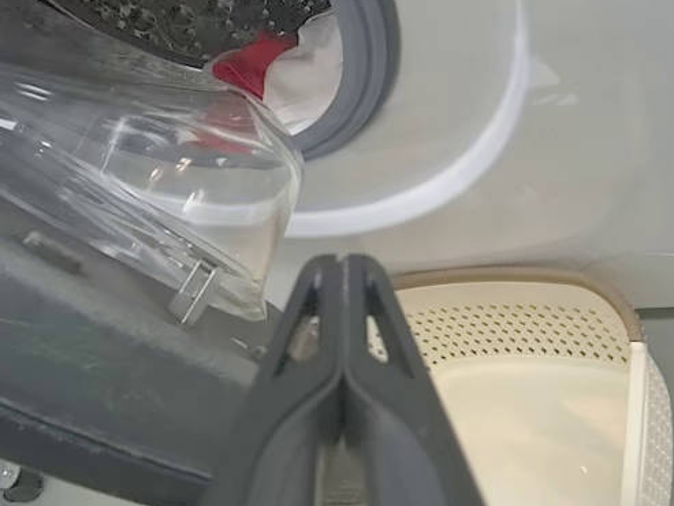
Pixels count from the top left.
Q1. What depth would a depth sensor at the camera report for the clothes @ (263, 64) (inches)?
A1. 18.8

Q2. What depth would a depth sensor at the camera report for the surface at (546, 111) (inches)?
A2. 14.3

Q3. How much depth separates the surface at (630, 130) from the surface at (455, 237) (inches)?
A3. 5.1

